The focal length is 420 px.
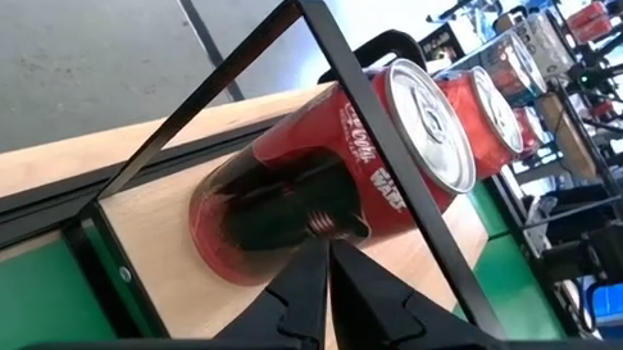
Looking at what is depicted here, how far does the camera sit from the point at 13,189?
0.18 metres

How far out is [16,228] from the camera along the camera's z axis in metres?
0.17

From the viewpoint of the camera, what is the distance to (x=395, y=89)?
0.465 feet

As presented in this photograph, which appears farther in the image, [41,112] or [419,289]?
[41,112]

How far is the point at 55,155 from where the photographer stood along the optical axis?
20.4 centimetres

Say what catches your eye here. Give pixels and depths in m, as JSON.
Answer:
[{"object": "red can", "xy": [324, 168], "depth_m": 0.151}]

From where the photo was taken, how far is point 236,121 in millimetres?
296

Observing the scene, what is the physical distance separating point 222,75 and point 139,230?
0.10 metres

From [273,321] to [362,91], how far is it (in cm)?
5.6

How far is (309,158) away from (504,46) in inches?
8.78

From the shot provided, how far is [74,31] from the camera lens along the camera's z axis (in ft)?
3.77

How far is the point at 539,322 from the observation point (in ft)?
2.12

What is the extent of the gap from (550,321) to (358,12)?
96.05 inches

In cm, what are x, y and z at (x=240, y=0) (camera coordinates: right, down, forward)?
(-31.6, -76.9, 182.8)

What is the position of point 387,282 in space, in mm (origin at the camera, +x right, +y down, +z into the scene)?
(14, 20, 79)

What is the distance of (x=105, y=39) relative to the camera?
121.2 centimetres

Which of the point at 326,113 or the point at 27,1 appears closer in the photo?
the point at 326,113

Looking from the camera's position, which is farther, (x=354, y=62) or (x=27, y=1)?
(x=27, y=1)
